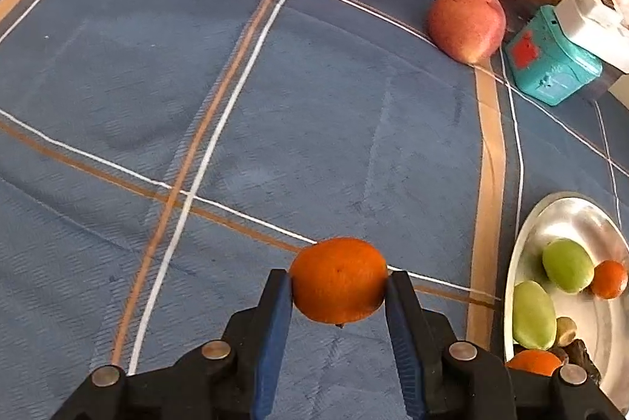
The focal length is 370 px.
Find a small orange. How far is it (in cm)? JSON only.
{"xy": [339, 275], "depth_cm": 11.7}
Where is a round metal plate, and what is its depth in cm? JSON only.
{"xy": [612, 328], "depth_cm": 27.9}
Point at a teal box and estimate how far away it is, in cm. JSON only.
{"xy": [548, 65], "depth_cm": 32.6}
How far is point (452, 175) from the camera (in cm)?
27.1
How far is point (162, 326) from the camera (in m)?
0.17
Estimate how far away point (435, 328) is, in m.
0.09
